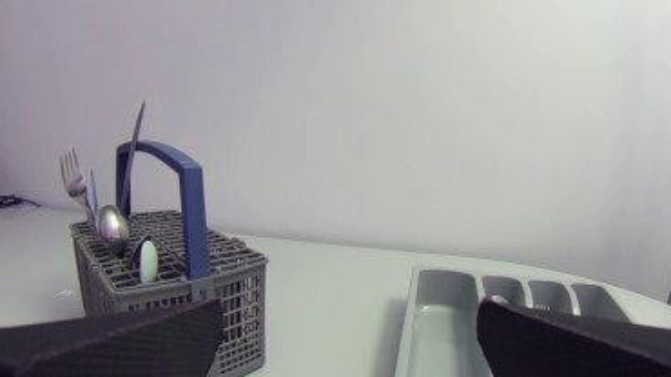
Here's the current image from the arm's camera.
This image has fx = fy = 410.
Query: Work out which of the spot at pixel (481, 160) and the spot at pixel (303, 274) is closer to the camera.
Result: The spot at pixel (303, 274)
Query: Which is the more distant of the spot at pixel (383, 299) and the spot at pixel (626, 19)?
Result: The spot at pixel (626, 19)
Query: Determine whether the spot at pixel (577, 51) is located at a distance greater than 20 inches from the camera.
Result: Yes
Query: Where along the depth axis is the spot at pixel (525, 109), counting from the camera?
Result: 29.1 inches
Query: Is the spot at pixel (485, 144) more distant from the camera than 16 inches?
Result: Yes
Query: how far apart the spot at pixel (481, 160) and the spot at pixel (626, 19)
Result: 18.6 inches
